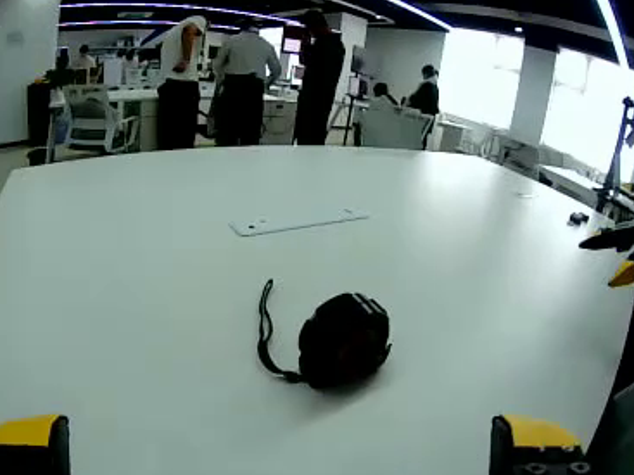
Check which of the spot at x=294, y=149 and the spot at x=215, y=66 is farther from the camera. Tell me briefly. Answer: The spot at x=215, y=66, by depth.
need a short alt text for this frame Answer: A dark rounded object with a wrist strap on a white table in a busy office.
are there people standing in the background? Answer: Yes, several people.
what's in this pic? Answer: A white tabletop holds a black object with a looped strap and a thin flat white piece, with yellow-and-black gripper tips at the edges and people in an office behind.
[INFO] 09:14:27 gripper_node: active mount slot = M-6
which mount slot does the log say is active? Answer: Slot M-6
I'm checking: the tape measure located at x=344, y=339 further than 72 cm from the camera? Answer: no
